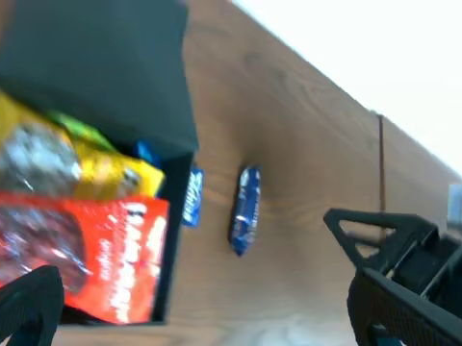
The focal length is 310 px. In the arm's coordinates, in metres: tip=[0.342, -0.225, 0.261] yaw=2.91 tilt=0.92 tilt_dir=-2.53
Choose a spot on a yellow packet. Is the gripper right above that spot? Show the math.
Yellow packet: pixel (29, 160)
Going straight down, the gripper lands at: (39, 248)
Offset right in the picture ≈ -0.009 m
Offset up in the picture ≈ 0.071 m
Picture right, in the arm's axes = (cos(yaw), sin(yaw)) = (cos(2.91), sin(2.91)) = (-0.973, 0.230)
Picture up, in the arm's axes = (-sin(yaw), cos(yaw)) = (-0.230, -0.973)
Move = offset right · picture right + offset up · picture up = -0.009 · (-0.973, 0.230) + 0.071 · (-0.230, -0.973) = (-0.008, -0.071) m
Target = tip + move = (0.342, -0.225) + (-0.008, -0.071) = (0.334, -0.296) m
Distance to move = √((-0.008)² + (-0.071)²) = 0.071 m
Lined up (within 0.02 m)? 0.071 ≥ 0.02, so no
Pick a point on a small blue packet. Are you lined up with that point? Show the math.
Small blue packet: pixel (249, 190)
Going straight down, the gripper lands at: (39, 248)
Offset right in the picture ≈ 0.302 m
Offset up in the picture ≈ 0.075 m
Picture right, in the arm's axes = (cos(yaw), sin(yaw)) = (cos(2.91), sin(2.91)) = (-0.973, 0.230)
Picture up, in the arm's axes = (-sin(yaw), cos(yaw)) = (-0.230, -0.973)
Move = offset right · picture right + offset up · picture up = 0.302 · (-0.973, 0.230) + 0.075 · (-0.230, -0.973) = (-0.311, -0.004) m
Target = tip + move = (0.342, -0.225) + (-0.311, -0.004) = (0.031, -0.229) m
Distance to move = √((-0.311)² + (-0.004)²) = 0.311 m
Lined up (within 0.02 m)? 0.311 ≥ 0.02, so no
